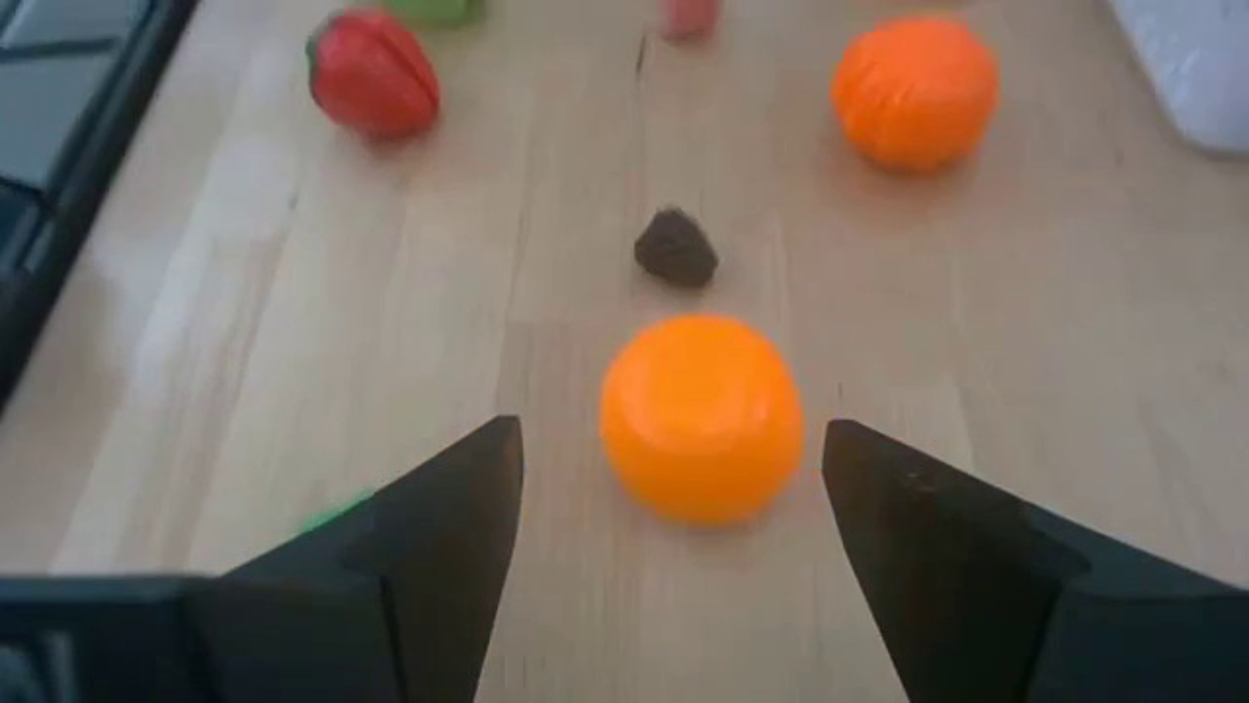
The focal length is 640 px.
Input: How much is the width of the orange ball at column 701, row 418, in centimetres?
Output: About 5.0 centimetres across.
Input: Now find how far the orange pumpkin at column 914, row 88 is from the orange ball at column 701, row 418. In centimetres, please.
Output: Around 13.1 centimetres, point to point.
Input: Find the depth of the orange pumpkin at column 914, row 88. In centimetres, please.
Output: I'd estimate 19.6 centimetres.
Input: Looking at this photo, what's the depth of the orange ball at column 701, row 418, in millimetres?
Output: The camera is 145 millimetres from the orange ball at column 701, row 418.
